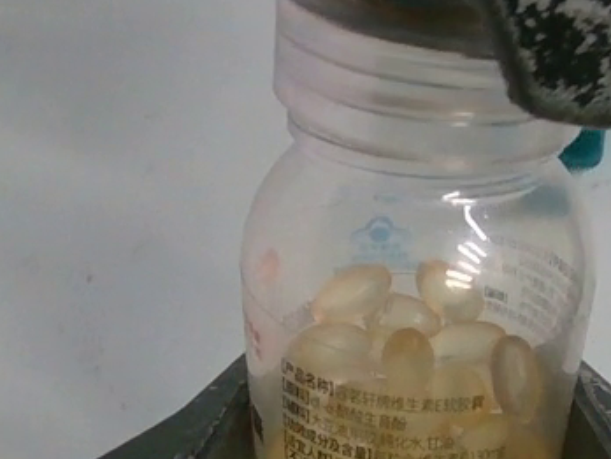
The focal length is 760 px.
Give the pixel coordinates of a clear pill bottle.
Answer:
(415, 289)

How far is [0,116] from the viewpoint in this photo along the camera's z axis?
1.843 ft

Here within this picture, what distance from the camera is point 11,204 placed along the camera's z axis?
0.52 meters

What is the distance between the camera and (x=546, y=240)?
0.09m

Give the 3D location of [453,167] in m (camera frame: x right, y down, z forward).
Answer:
(0.018, -0.007, 0.088)

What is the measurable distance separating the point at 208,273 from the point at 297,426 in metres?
0.32

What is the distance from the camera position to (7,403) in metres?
0.46

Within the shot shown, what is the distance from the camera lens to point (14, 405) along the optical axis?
45.9 cm

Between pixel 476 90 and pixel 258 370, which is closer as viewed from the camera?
pixel 476 90

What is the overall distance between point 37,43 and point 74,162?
0.385ft

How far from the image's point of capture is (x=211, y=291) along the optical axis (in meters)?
0.41

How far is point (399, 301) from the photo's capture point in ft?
0.30

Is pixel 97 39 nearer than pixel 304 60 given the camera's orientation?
No

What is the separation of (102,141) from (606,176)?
0.31 metres

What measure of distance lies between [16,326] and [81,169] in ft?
0.34

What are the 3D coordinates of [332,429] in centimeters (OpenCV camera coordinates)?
(0.4, 2.6, 9.9)

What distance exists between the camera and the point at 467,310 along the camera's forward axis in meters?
0.09

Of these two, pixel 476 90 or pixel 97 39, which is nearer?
pixel 476 90
